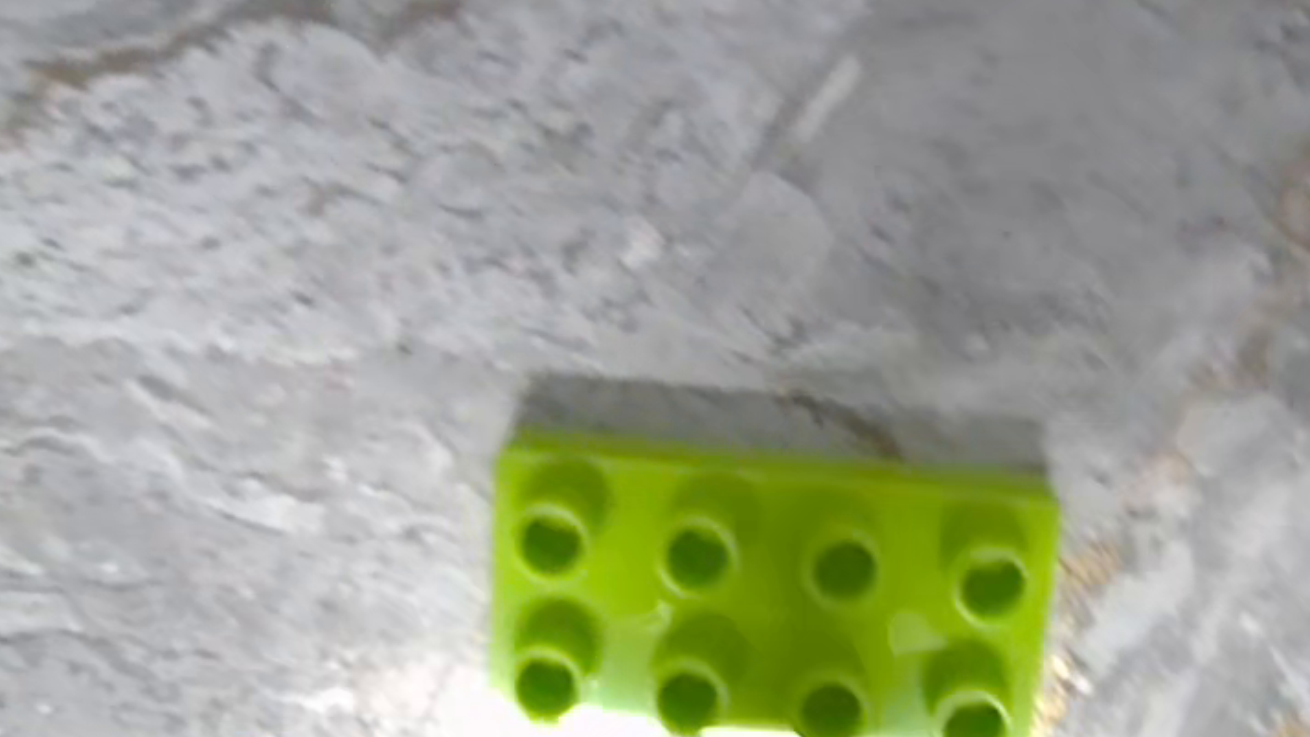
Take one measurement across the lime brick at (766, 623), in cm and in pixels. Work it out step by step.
True size ≈ 2.9 cm
Edges: (758, 726), (781, 456)
Apparent size = √((781 - 758)² + (726 - 456)²) = 271 px
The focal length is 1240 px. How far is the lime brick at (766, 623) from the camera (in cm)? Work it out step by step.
Depth = focal length · true size / apparent size = 1240 · 2.9 / 271 = 13.3 cm
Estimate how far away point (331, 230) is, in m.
0.141
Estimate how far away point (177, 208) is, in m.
0.141
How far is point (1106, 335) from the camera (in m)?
0.140
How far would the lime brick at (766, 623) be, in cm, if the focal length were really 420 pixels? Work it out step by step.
Depth = focal length · true size / apparent size = 420 · 2.9 / 271 = 4.5 cm
